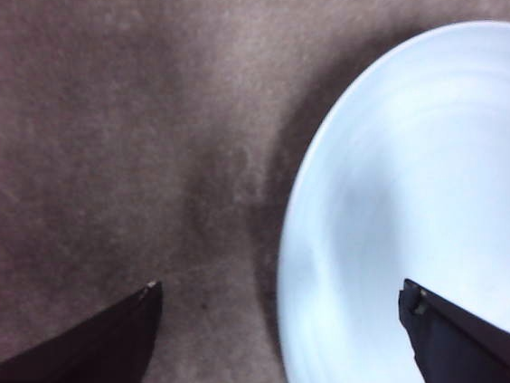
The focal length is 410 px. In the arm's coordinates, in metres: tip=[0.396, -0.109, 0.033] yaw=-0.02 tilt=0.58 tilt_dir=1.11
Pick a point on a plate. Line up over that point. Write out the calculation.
Plate: at (430, 178)
Where the gripper would land: (263, 292)
Error right in the image ≈ 0.074 m
Error up in the image ≈ 0.048 m
Image right, in the arm's axes = (cos(yaw), sin(yaw)) = (cos(-0.02), sin(-0.02)) = (1.000, -0.020)
Image up, in the arm's axes = (-sin(yaw), cos(yaw)) = (0.020, 1.000)
Move = error right · image right + error up · image up = 0.074 · (1.000, -0.020) + 0.048 · (0.020, 1.000) = (0.075, 0.047) m
Target = tip + move = (0.396, -0.109) + (0.075, 0.047) = (0.471, -0.062) m
Distance to move = √(0.075² + 0.047²) = 0.089 m
Lined up before moving (within 0.02 m)? 0.089 ≥ 0.02, so no
